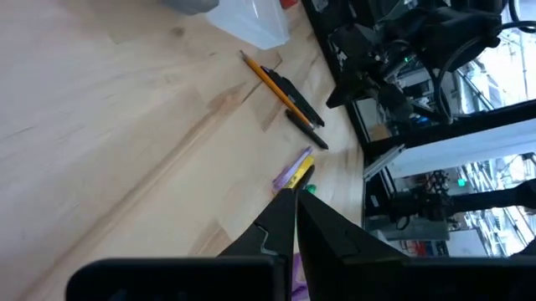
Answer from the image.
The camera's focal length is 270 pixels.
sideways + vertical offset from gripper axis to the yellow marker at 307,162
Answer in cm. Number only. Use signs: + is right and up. (4, -8)
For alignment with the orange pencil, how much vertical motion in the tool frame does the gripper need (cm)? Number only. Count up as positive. 5
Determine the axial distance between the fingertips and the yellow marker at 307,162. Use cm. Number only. 25
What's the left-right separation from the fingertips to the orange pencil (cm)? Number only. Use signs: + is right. -4
